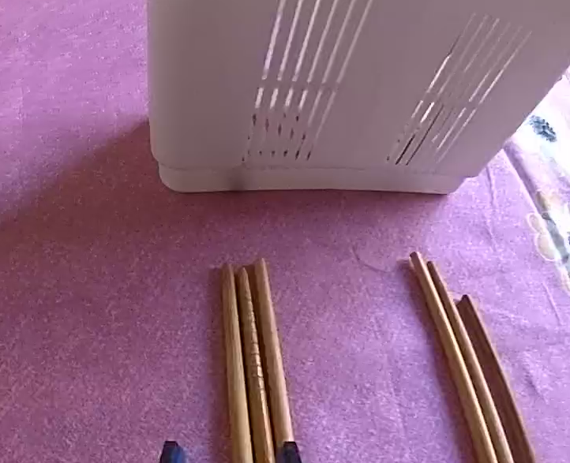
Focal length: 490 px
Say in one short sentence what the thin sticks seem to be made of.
They seem to be made of wood or bamboo.
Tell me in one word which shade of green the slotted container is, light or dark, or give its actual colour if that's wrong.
White
Depth to point x=268, y=41, please. I need it in m. Just the number.
0.124
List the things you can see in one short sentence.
A white slotted container, two groups of thin brown sticks, a purple cloth and some patterned fabric with flowers are in view.
Depth order question: does the white caddy at x=358, y=29 come after point x=305, y=366 going away from the camera? True or false?
False
